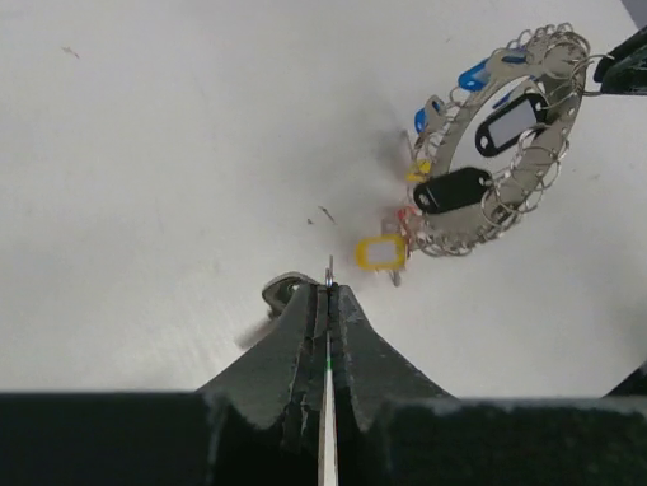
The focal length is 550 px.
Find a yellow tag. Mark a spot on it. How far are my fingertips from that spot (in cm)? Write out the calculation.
Where the fingertips would meet: at (330, 297), depth ~ 14.9 cm
Yellow tag: at (381, 249), depth ~ 41.9 cm
Forward = object depth - fingertip depth = 41.9 - 14.9 = 27.0 cm
Right of the fingertips ~ 3.6 cm
Down from the fingertips ~ -0.2 cm
Straight-line distance = sqrt(forward**2 + right**2 + down**2) = sqrt(27.0**2 + 3.6**2 + (-0.2)**2) = 27.2 cm
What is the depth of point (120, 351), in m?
0.334
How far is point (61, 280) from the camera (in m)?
0.334
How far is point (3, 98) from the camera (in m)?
0.356
